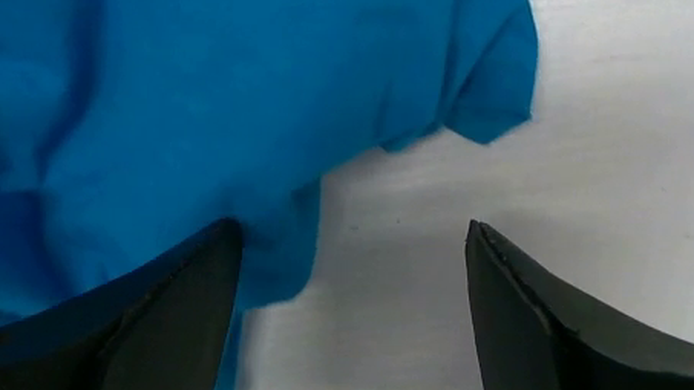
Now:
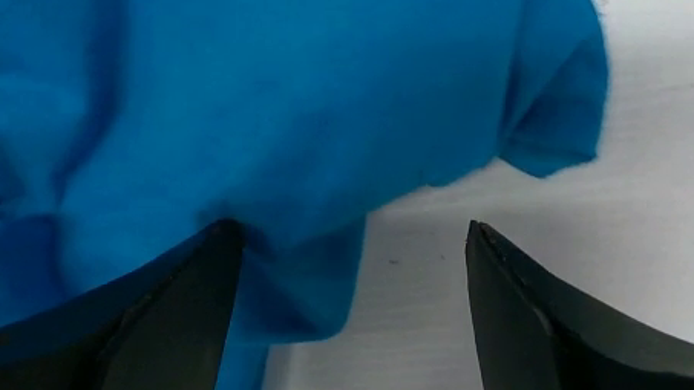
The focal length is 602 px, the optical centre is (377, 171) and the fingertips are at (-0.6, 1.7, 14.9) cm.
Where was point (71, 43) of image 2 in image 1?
[52, 26]
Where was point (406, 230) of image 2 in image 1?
[364, 197]
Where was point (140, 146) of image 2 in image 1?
[118, 120]
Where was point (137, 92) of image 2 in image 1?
[114, 71]
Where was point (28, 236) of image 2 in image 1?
[12, 208]
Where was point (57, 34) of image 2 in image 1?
[39, 18]
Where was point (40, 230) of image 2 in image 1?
[24, 203]
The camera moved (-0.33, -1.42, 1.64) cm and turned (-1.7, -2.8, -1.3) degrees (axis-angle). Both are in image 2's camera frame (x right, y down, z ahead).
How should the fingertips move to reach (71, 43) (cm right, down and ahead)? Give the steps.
Match in image 1: (52, 26)
Lens distortion: small
Without the rotation = (52, 26) rotated by (1.7, 2.8, 1.3) degrees = (90, 4)
Shift in y = 4 - 43 = -39 px
Pixels from centre = 4 - 171 = -167 px
Depth = (focal length * move down - pixels from centre * move ahead) / shift = (602 * (-1.42) - (-167) * 1.64) / (-39) = (-854.84 - (-273.88)) / (-39) = -580.96 / (-39) = 14.9 cm
Right of the camera = (x - centre x) * depth / focal length = (71 - 377) * 14.9 / 602 = -7.6 cm
Down from the camera = (y - centre y) * depth / focal length = (43 - 171) * 14.9 / 602 = -3.2 cm
From the fingertips = (right, down, depth) - fingertips = (-7.6, -3.2, 14.9) - (-0.6, 1.7, 14.9) = (-7.0, -4.9, 0.0) cm
Would closing now pinch that exact spot? no
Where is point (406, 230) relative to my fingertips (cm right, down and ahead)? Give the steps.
Match in image 1: (364, 197)
Lens distortion: small
Without the rotation = (364, 197) rotated by (1.7, 2.8, 1.3) degrees = (393, 179)
Shift in y = 179 - 230 = -51 px
Pixels from centre = 179 - 171 = 8 px
Depth = (focal length * move down - pixels from centre * move ahead) / shift = (602 * (-1.42) - 8 * 1.64) / (-51) = (-854.84 - 13.12) / (-51) = -867.96 / (-51) = 17.0 cm
Right of the camera = (x - centre x) * depth / focal length = (406 - 377) * 17.0 / 602 = 0.8 cm
Down from the camera = (y - centre y) * depth / focal length = (230 - 171) * 17.0 / 602 = 1.7 cm
From the fingertips = (right, down, depth) - fingertips = (0.8, 1.7, 17.0) - (-0.6, 1.7, 14.9) = (1.4, 0.0, 2.1) cm
Would closing now pinch that exact spot? maybe
